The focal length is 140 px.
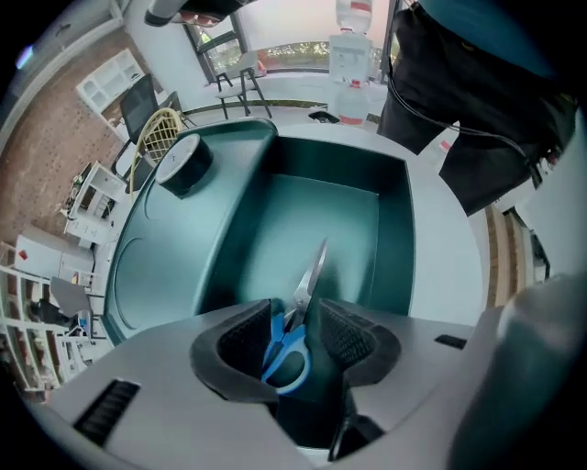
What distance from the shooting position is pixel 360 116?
3.994 feet

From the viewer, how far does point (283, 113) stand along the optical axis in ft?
6.95

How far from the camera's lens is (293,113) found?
2.09 meters

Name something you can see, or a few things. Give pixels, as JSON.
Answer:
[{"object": "round dark disc", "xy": [182, 165]}]

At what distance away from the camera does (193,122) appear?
2.65 metres

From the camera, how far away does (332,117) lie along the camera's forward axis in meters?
1.39

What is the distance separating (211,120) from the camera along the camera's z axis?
2474mm

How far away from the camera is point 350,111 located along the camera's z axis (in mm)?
1193

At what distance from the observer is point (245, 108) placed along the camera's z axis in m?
1.64
